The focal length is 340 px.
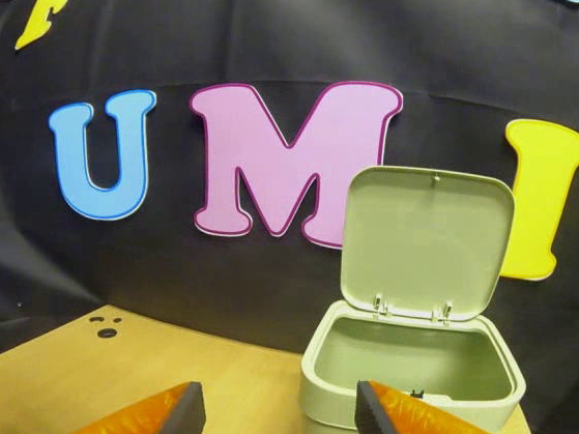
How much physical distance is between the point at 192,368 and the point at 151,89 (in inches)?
24.97

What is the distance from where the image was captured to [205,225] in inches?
24.09

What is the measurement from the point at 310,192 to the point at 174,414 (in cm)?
46.1

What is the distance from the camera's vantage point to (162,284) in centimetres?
71.5

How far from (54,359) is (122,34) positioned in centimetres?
79.7

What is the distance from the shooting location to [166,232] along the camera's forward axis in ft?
2.123

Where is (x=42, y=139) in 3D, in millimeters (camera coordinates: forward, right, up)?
(624, -584, 231)

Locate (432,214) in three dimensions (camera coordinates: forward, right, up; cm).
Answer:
(33.6, 15.2, 0.5)

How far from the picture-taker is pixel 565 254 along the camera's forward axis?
42.5 cm

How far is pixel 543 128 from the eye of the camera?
1.268ft

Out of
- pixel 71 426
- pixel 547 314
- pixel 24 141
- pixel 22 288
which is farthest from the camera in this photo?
pixel 22 288

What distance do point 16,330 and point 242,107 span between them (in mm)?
1008

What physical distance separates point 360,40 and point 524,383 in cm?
53.5

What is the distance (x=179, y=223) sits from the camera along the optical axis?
629mm

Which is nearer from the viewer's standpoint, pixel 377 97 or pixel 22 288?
pixel 377 97

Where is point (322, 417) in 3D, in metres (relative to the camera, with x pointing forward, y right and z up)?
(0.213, 0.027, -0.173)

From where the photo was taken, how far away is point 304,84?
19.26 inches

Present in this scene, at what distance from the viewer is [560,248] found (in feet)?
1.395

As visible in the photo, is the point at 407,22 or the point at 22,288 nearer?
the point at 407,22

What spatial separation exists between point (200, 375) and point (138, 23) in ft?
2.682

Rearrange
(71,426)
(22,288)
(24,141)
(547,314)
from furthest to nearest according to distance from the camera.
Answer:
1. (22,288)
2. (24,141)
3. (547,314)
4. (71,426)

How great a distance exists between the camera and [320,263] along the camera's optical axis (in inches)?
22.49
